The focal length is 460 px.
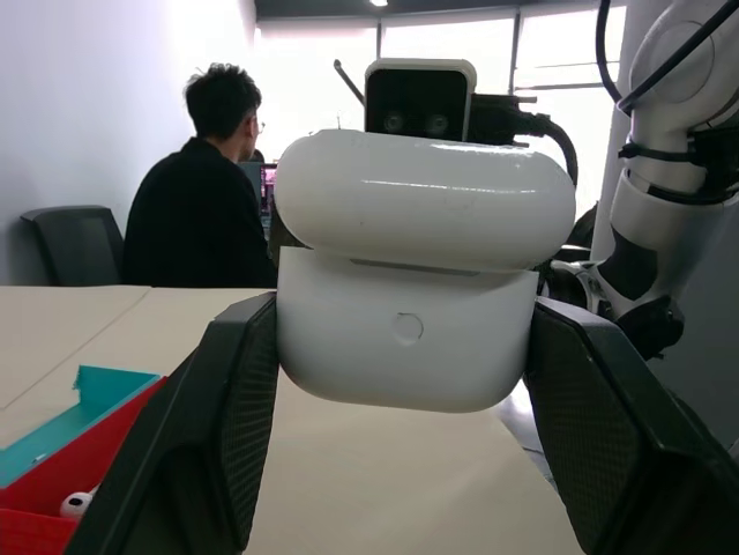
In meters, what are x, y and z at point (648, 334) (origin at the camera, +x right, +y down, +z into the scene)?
(0.213, 0.042, 0.343)

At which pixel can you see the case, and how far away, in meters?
[422, 290], 0.085 meters

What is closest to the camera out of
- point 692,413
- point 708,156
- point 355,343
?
point 692,413

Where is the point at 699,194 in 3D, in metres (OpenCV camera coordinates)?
(0.216, -0.055, 0.293)

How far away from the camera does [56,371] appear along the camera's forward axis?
0.476m

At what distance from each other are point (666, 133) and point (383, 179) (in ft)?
0.964

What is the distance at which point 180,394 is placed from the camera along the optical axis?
6.4cm

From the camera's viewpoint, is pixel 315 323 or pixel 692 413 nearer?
pixel 692 413

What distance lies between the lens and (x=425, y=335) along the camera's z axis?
0.086m

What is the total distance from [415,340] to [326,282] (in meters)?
0.020

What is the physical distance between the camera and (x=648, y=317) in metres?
0.341

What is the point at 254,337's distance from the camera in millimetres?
78

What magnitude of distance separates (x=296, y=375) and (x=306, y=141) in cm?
4.6

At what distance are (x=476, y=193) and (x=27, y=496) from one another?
1.090ft

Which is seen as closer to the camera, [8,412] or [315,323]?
[315,323]

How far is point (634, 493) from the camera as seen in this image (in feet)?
0.197

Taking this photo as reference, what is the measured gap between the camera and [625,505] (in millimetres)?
61

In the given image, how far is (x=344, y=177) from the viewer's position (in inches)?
2.94

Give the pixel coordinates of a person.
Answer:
(202, 197)
